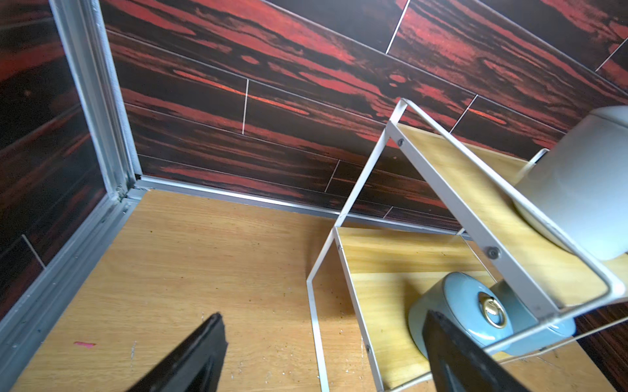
What is the forward (approach-axis) distance from the jaw tips to the blue canister near (459,297) (meters)?
Answer: 0.094 m
How far across, left or right, is the blue canister near (459,297) from the jaws (meters)?
Answer: Right by 0.138 m
